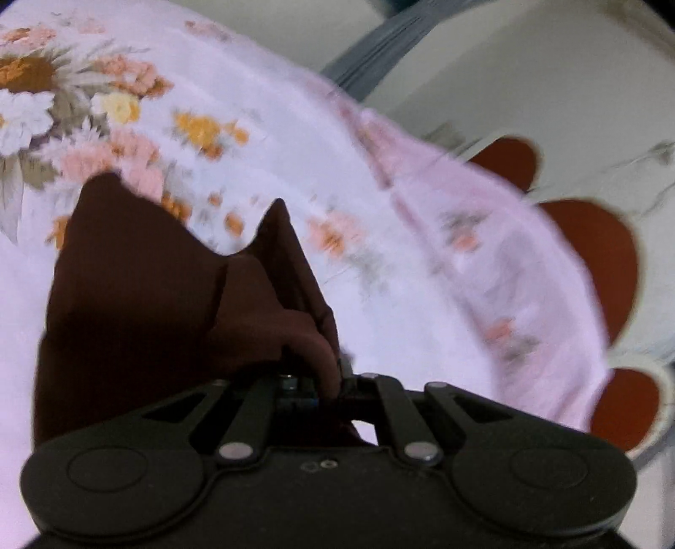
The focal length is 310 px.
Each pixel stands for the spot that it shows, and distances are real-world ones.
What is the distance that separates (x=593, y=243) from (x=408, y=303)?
2.885 feet

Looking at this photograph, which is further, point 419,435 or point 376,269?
point 376,269

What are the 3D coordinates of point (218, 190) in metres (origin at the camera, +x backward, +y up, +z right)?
(-0.290, 0.097, -0.113)

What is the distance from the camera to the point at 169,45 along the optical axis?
369mm

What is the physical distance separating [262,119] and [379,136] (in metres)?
0.393

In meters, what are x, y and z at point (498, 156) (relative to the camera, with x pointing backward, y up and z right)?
(-1.131, 0.564, 0.722)

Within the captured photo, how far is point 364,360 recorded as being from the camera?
311 millimetres

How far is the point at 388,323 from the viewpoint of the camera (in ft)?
1.234

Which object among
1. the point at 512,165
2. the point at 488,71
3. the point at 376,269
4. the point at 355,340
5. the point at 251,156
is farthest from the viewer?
the point at 488,71

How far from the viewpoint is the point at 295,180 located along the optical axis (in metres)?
0.399

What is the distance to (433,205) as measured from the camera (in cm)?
65.9

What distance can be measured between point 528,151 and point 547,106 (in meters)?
0.330

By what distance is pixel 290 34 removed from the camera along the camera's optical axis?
1.170 metres

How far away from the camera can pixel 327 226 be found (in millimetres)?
391

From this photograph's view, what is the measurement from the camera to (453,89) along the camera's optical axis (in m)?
1.411

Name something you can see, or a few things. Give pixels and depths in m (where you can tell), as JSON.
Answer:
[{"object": "dark brown cloth", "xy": [139, 278]}, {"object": "bed sheet", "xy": [404, 320], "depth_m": 0.408}]

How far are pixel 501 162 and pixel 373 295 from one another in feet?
3.709

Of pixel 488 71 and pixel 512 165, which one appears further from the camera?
pixel 488 71
